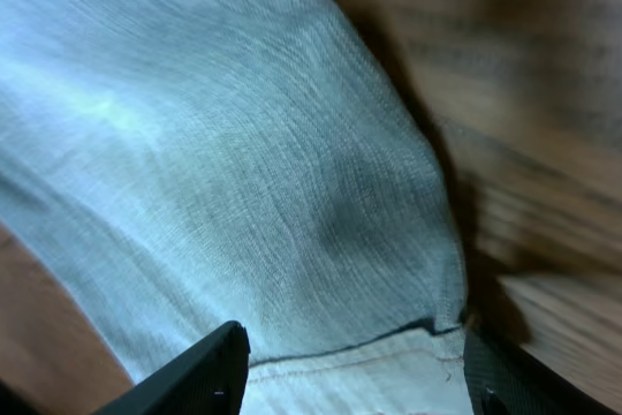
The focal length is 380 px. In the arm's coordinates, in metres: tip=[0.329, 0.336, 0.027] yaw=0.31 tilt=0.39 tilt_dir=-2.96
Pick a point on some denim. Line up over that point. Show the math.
Denim: pixel (218, 191)
Spot straight below the gripper: (390, 281)
Gap right in the picture ≈ -0.070 m
Gap up in the picture ≈ 0.020 m
Picture right, in the arm's axes = (cos(yaw), sin(yaw)) = (cos(0.31), sin(0.31)) = (0.952, 0.305)
Picture up, in the arm's axes = (-sin(yaw), cos(yaw)) = (-0.305, 0.952)
Move = gap right · picture right + gap up · picture up = -0.070 · (0.952, 0.305) + 0.020 · (-0.305, 0.952) = (-0.073, -0.002) m
New position = tip + move = (0.329, 0.336) + (-0.073, -0.002) = (0.256, 0.334) m
Distance to move = √((-0.073)² + (-0.002)²) = 0.073 m
Lined up before moving (within 0.02 m)? 0.073 ≥ 0.02, so no
